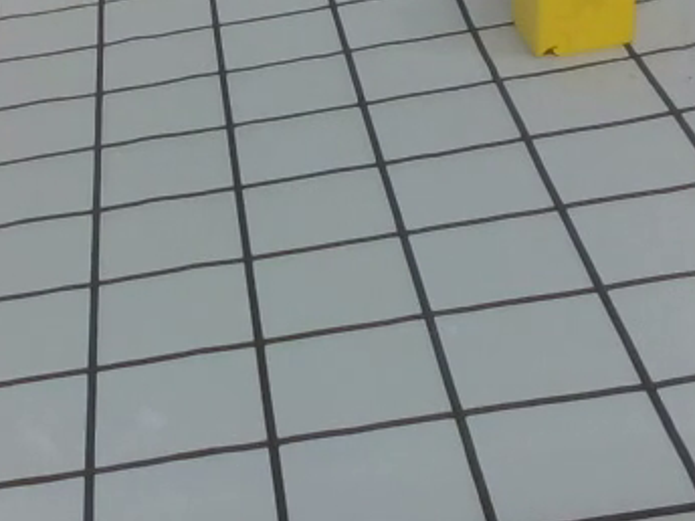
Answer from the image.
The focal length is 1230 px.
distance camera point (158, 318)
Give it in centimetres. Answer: 36.6 centimetres
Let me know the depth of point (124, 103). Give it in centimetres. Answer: 47.4 centimetres
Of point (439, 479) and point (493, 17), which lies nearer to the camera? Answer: point (439, 479)
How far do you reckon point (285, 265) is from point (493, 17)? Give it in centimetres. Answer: 17.2 centimetres
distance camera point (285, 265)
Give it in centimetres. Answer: 38.1 centimetres
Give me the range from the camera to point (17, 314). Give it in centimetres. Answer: 37.4 centimetres
